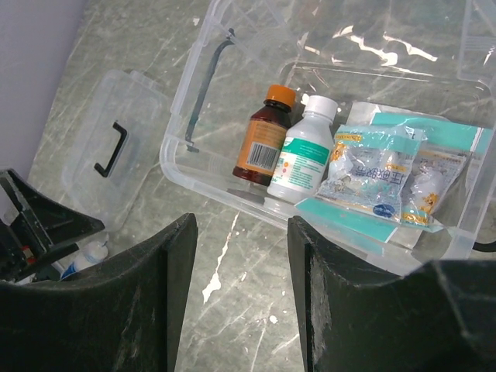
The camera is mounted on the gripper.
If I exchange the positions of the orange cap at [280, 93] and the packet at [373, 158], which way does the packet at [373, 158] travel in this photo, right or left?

left

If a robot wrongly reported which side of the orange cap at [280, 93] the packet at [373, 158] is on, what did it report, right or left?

left

